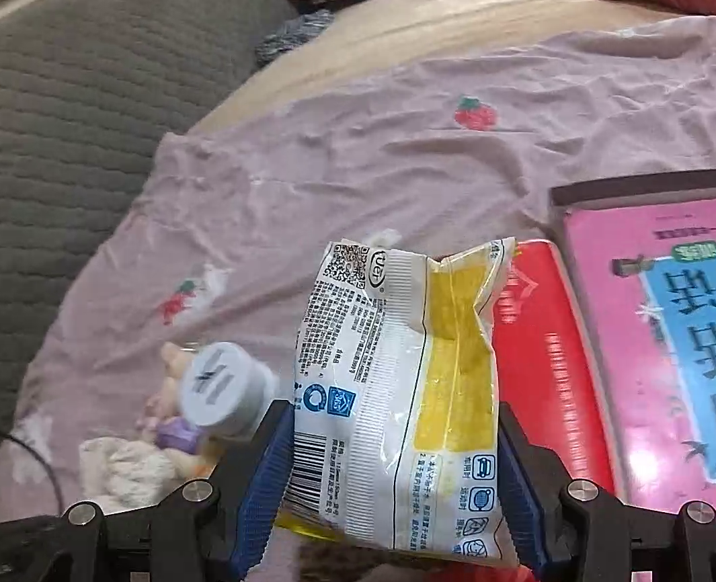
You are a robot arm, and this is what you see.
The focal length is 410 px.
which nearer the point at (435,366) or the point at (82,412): the point at (435,366)
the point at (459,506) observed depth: 9 cm
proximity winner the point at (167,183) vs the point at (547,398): the point at (547,398)
